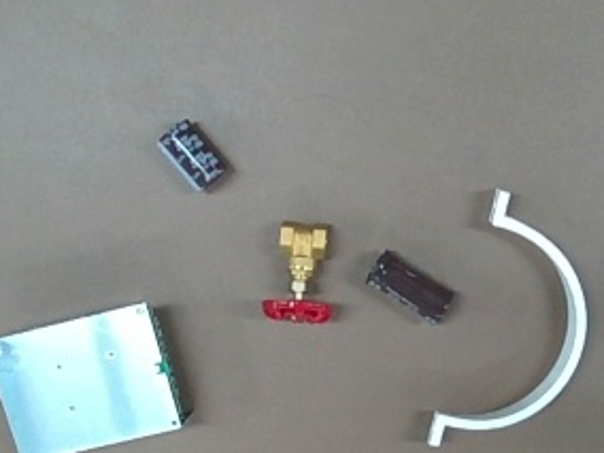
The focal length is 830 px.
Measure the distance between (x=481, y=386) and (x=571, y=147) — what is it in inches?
7.54

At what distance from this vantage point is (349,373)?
2.083ft

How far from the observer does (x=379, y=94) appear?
621mm

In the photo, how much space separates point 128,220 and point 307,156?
0.145 metres

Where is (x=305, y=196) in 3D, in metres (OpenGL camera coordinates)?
(0.003, 0.021, -0.630)

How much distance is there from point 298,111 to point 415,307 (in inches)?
6.65

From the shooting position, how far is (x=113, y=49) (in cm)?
63.4

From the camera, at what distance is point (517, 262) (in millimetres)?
619

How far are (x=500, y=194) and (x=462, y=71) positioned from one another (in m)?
0.096

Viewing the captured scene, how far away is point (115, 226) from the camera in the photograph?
64.2 cm

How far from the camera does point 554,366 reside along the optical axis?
619mm

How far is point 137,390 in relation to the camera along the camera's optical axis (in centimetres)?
61.1

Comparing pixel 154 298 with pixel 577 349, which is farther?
pixel 154 298

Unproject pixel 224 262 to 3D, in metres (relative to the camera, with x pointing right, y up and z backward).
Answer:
(-0.059, -0.029, -0.638)

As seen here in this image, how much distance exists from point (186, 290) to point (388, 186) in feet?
0.571

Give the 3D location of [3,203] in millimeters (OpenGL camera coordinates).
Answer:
(-229, 17, -648)

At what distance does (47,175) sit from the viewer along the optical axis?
0.644m

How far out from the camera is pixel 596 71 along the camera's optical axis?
23.91 inches

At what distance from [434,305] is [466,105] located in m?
0.149
